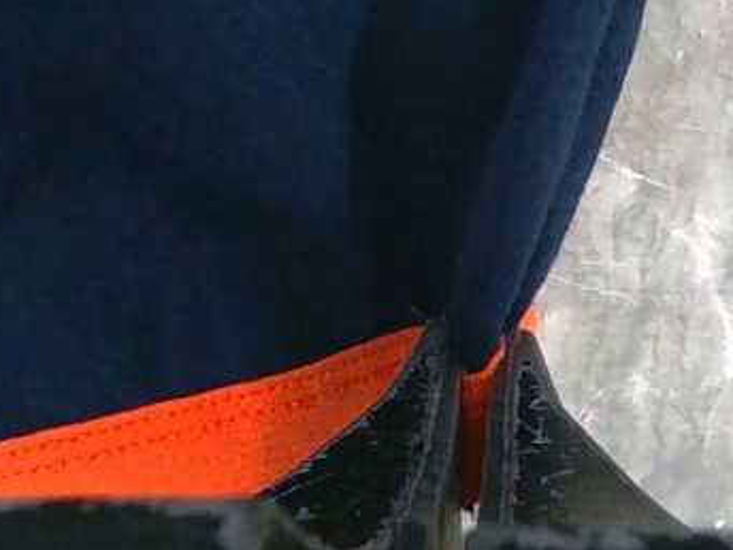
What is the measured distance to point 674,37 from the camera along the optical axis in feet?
0.53

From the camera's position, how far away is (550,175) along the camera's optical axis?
0.14 meters

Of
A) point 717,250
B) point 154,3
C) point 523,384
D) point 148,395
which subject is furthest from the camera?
point 717,250

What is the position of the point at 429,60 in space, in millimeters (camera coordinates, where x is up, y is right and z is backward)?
(35, 11, -149)

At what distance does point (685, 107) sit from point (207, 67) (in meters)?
0.09

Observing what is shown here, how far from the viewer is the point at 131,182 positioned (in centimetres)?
14.5

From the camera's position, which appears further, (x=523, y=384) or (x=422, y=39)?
(x=422, y=39)

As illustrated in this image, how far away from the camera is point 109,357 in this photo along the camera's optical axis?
0.15m

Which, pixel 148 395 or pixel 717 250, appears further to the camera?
pixel 717 250

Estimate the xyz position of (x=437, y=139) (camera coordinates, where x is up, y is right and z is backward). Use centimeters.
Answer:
(2.3, 1.2, -15.2)

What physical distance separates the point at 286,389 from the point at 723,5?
0.10 meters

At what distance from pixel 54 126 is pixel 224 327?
4.1 centimetres

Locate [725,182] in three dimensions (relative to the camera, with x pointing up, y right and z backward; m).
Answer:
(0.018, 0.071, -0.174)

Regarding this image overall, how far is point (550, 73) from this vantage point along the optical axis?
14.0 centimetres

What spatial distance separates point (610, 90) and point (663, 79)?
0.02 m

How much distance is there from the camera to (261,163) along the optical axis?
149 mm

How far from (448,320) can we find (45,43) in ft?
0.23

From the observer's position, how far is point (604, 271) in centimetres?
17.2

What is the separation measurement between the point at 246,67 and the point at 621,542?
120 mm

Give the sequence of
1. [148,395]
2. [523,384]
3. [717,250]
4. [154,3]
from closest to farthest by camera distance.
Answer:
[523,384] → [154,3] → [148,395] → [717,250]

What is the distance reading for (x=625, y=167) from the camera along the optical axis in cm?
16.6

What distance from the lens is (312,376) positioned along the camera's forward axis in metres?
0.16

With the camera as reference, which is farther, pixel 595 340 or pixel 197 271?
pixel 595 340
